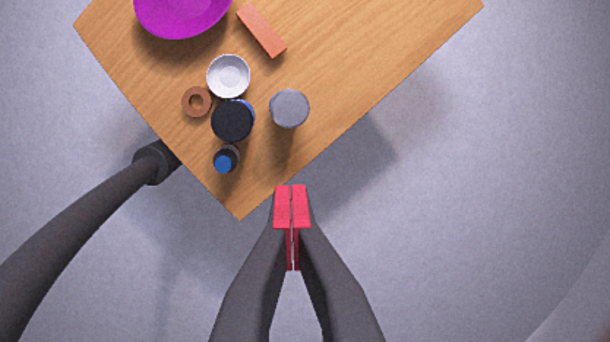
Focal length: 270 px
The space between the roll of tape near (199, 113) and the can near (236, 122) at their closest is 2.1 centimeters.
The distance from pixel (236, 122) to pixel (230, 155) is 7.4 centimeters.
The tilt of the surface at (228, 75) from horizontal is 1°.
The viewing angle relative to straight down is 18°.
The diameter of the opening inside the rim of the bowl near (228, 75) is 8.5 centimeters.
